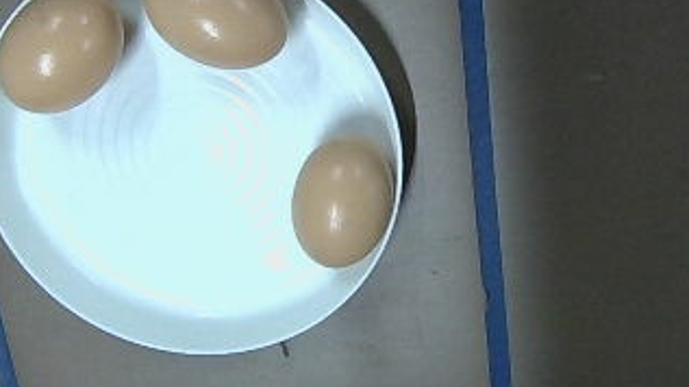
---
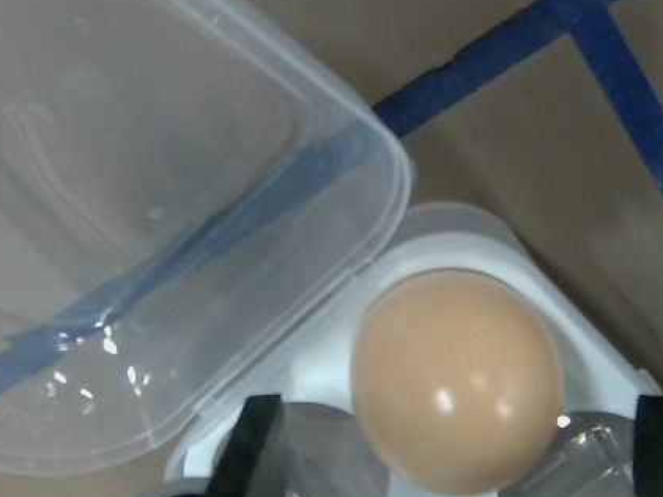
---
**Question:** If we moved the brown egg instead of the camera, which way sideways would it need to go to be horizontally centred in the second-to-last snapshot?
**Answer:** right

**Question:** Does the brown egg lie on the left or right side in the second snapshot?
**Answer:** right

